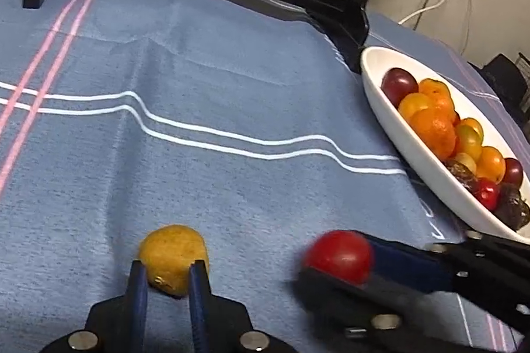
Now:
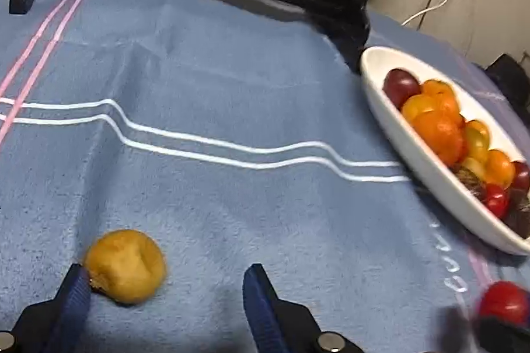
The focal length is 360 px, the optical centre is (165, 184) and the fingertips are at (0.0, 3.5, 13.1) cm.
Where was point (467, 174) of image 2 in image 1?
[461, 168]
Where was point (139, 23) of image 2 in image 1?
[152, 19]
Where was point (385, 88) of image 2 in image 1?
[383, 87]
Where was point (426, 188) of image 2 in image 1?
[422, 181]
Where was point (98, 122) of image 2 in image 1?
[121, 112]
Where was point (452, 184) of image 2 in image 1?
[446, 177]
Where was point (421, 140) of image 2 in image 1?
[417, 136]
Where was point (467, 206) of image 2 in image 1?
[460, 198]
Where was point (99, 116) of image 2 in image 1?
[122, 107]
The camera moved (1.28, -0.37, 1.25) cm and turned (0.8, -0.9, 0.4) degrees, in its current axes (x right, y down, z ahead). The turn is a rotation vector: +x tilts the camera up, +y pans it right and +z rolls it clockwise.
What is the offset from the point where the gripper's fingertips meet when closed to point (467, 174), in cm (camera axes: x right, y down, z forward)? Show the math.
In image 1: (461, 168)
Lens distortion: too large to triangulate
Depth by eye: about 19.0 cm
Right of the camera: about 21.7 cm
Down from the camera: about -0.7 cm
Offset = (right, down, depth) - fingertips = (21.7, -0.7, 19.0) - (0.0, 3.5, 13.1) = (21.7, -4.2, 5.9) cm
Between the fingers? no
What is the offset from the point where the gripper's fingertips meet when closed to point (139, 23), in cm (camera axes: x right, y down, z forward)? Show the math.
In image 1: (152, 19)
Lens distortion: large, but it has little effect on this depth
With the camera's turn undone = (152, 19) rotated by (-0.8, 0.9, -0.4) degrees = (157, 25)
Parallax in x = 157 - 139 = 18 px
Pixels from centre = 157 - 165 = -8 px
Depth = (focal length * move right - pixels from centre * move ahead) / parallax = (360 * 1.28 - (-8) * 1.25) / 18 = (460.8 - (-10)) / 18 = 470.8 / 18 = 26.2 cm
Right of the camera: about -2.1 cm
Down from the camera: about -12.7 cm
Offset = (right, down, depth) - fingertips = (-2.1, -12.7, 26.2) - (0.0, 3.5, 13.1) = (-2.1, -16.2, 13.1) cm
Between the fingers? no
